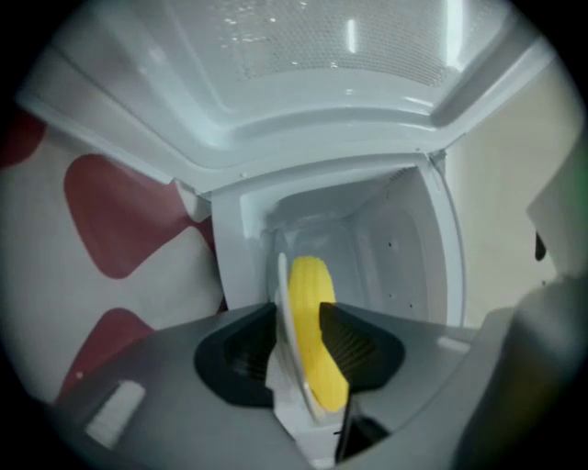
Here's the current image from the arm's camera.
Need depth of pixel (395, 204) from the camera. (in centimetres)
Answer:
Around 16.1 centimetres.
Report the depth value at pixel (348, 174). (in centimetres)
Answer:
The camera is 10.9 centimetres from pixel (348, 174).
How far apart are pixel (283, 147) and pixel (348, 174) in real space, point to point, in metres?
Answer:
That's roughly 0.064 metres.
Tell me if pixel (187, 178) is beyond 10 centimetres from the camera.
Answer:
No
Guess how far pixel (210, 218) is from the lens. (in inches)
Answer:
It's 4.6 inches away.
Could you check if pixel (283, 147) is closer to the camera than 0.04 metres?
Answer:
No
